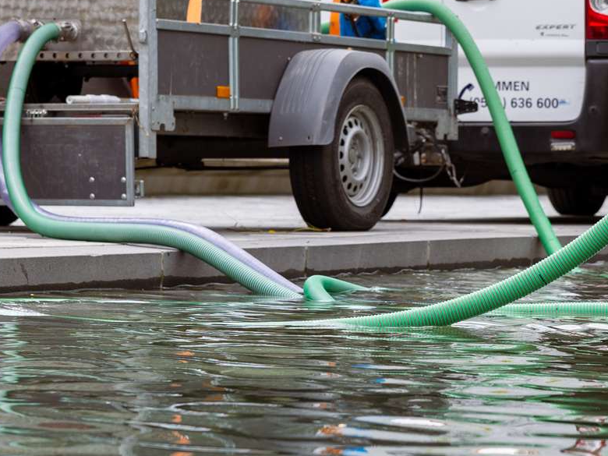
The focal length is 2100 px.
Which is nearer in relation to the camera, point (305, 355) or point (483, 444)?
point (483, 444)

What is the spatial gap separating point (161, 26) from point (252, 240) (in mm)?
1143

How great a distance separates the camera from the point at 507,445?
4.46 metres

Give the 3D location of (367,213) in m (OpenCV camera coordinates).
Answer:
(0.36, -0.08, 11.79)

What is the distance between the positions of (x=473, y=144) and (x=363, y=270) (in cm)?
319

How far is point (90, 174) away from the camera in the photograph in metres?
10.3

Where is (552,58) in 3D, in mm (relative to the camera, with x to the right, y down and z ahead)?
(1503, -1029, 12625)

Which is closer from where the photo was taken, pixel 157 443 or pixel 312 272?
pixel 157 443

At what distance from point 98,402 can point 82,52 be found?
21.0 feet

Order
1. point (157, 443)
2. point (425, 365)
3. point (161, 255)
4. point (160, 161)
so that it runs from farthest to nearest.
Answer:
1. point (160, 161)
2. point (161, 255)
3. point (425, 365)
4. point (157, 443)

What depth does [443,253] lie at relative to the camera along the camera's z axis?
10785 mm

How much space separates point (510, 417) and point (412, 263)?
18.5 feet

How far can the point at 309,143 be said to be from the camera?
36.4ft

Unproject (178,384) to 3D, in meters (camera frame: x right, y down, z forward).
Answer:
(-0.33, 0.41, 5.55)

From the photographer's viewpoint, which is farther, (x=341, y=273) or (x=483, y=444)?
(x=341, y=273)

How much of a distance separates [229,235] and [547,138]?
228 cm

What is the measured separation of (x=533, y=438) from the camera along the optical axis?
15.0ft

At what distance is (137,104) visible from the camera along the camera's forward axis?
10377mm

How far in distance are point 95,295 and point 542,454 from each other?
4507 mm

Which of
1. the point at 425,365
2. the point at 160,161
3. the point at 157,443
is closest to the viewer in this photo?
the point at 157,443

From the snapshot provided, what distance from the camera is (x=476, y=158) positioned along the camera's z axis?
13.4 meters

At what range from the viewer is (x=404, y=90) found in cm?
1235

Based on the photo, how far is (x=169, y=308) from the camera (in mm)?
7989
